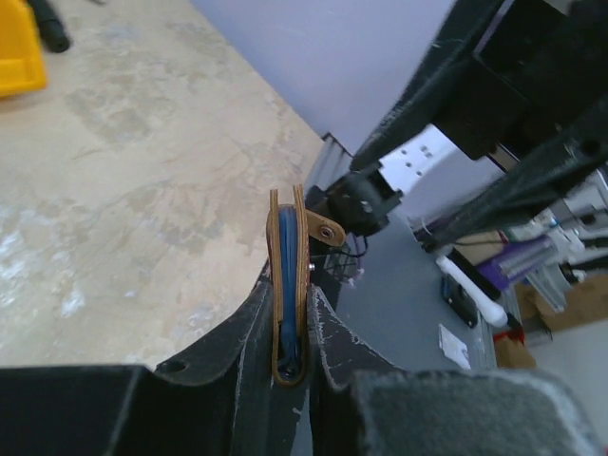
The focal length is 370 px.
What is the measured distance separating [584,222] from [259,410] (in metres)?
0.864

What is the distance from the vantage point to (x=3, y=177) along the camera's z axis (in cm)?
31.8

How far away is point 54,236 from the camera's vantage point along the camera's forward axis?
1.063ft

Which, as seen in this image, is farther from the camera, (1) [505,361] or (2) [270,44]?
(1) [505,361]

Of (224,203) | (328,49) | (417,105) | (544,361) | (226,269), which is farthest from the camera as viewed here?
(544,361)

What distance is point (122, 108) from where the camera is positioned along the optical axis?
0.444 meters

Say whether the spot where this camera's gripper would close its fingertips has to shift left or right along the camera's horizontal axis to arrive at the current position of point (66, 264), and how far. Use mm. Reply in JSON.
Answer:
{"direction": "left", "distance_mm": 204}

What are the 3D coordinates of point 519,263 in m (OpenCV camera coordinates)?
(0.513, 0.080, 0.901)

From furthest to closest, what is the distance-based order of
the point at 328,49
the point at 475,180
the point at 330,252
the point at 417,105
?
the point at 475,180, the point at 328,49, the point at 330,252, the point at 417,105

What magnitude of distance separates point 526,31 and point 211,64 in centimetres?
55.2

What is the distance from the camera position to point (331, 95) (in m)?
0.737

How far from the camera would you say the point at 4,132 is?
13.22 inches

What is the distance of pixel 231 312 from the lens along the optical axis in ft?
1.362

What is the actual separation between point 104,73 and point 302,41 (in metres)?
0.371

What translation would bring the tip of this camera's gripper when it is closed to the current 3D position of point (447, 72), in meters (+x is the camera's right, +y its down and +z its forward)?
(0.079, -0.106, 0.042)

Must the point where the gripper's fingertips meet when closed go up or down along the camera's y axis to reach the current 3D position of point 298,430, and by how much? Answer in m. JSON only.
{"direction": "down", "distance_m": 0.189}

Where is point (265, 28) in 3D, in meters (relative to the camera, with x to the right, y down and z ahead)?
(-0.083, -0.378, 0.687)

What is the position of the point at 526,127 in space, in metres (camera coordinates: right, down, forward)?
(0.121, -0.057, 0.204)

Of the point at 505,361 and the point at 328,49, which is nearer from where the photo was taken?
the point at 328,49

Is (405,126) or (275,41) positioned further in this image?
(275,41)

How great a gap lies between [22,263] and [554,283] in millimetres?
1570

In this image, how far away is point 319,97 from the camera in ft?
2.443

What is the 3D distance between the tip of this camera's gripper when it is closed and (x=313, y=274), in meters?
0.385

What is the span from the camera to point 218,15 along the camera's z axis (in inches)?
27.07

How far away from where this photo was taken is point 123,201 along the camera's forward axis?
0.386m

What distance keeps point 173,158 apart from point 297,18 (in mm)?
385

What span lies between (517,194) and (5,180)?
1.286 feet
